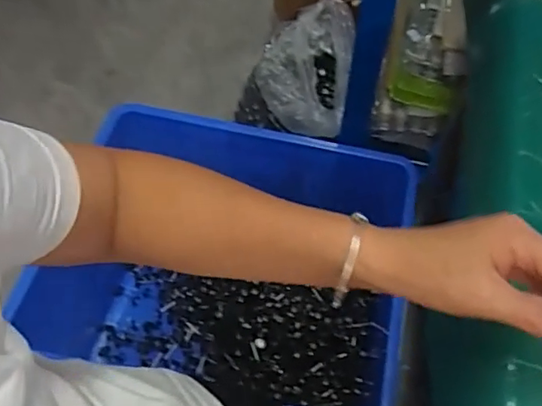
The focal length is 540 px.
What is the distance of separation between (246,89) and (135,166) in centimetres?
92.8

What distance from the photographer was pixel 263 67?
1.20 m

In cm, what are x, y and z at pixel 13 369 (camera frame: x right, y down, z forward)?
(-10.9, 7.0, 24.6)

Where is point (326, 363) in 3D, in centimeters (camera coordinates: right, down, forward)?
(10.9, 30.3, 104.1)

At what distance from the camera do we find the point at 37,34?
1.69 m

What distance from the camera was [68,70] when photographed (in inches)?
66.69

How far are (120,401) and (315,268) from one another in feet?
0.61

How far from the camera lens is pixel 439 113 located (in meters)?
0.92

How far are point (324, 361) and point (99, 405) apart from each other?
69.0cm

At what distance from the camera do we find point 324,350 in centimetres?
103.9

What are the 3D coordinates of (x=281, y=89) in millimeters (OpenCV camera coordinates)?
(27, -250, 1170)

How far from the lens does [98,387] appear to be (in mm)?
427

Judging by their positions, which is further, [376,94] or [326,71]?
[326,71]

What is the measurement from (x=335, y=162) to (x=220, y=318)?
1.289 ft

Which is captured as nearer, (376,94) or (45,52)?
(376,94)

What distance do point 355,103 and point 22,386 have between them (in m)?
0.86

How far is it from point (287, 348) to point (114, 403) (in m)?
0.63

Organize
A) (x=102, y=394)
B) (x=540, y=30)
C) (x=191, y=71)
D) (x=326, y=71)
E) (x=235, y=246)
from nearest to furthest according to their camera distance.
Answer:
1. (x=235, y=246)
2. (x=102, y=394)
3. (x=540, y=30)
4. (x=326, y=71)
5. (x=191, y=71)

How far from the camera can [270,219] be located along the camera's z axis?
36.1 cm

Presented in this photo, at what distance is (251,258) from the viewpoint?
37.1 centimetres

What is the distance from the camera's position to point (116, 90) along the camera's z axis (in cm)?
165.5

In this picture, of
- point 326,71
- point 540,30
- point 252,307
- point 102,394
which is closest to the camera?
point 102,394

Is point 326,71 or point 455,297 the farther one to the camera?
point 326,71
